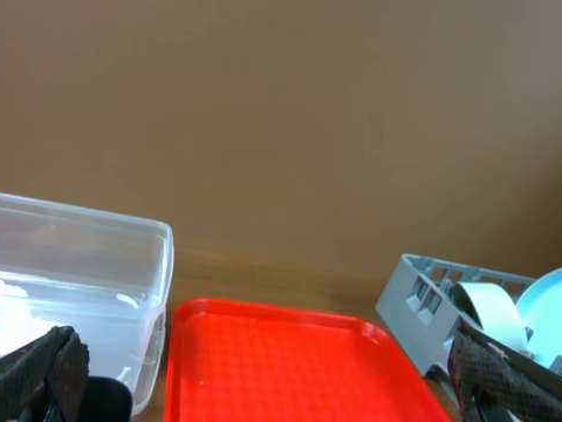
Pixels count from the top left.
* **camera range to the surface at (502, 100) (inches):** 26.8
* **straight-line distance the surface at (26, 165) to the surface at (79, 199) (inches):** 3.4
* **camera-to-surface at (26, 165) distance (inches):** 21.4
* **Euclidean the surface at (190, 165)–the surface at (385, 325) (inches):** 15.5
